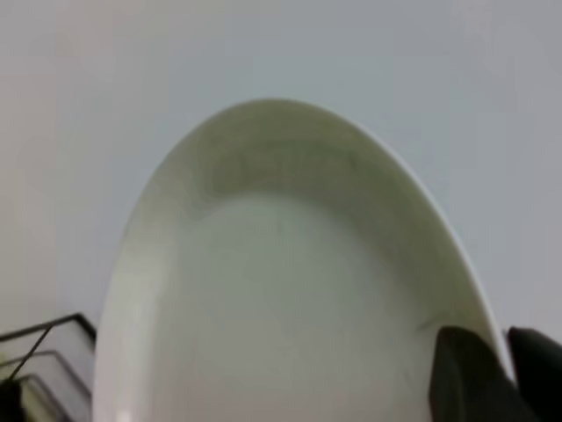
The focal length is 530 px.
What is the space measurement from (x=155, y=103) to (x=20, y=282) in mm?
264

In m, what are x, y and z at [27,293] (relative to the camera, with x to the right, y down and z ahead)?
(-0.272, 0.074, 0.600)

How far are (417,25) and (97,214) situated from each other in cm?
34.8

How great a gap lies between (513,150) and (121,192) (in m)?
0.352

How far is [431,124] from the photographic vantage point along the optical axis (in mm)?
418

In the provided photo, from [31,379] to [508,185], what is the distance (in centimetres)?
54.1

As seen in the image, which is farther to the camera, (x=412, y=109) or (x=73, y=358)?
(x=73, y=358)

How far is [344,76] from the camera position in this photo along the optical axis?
44.1 cm

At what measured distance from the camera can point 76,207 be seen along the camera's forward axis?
0.552 metres

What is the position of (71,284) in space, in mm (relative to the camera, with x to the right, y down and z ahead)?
(-214, 62, 576)

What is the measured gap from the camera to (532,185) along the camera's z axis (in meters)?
0.395

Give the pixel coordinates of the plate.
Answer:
[282,291]

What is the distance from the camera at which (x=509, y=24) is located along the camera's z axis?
391 mm

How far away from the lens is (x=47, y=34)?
53.4 cm

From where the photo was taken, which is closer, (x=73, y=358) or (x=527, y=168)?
(x=527, y=168)

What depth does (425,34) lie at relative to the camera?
0.414 m

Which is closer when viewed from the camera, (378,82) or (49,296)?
(378,82)

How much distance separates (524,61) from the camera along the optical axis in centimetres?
38.9
